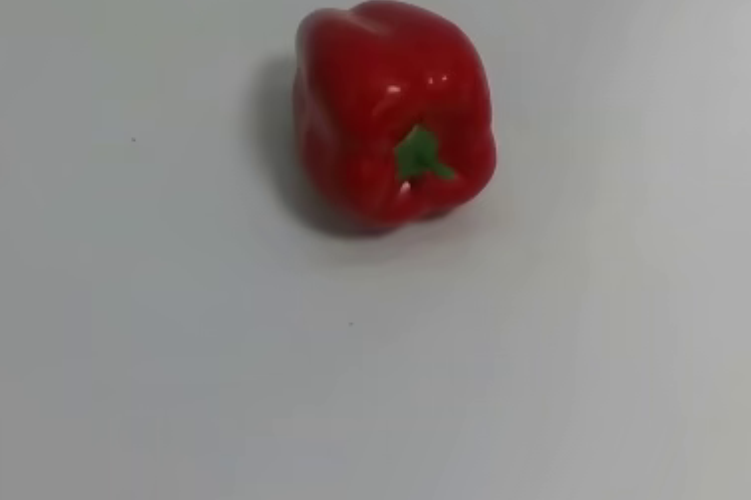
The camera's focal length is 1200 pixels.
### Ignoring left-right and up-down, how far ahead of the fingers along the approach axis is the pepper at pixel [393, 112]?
Approximately 29.6 cm

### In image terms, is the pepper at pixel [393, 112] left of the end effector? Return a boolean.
False

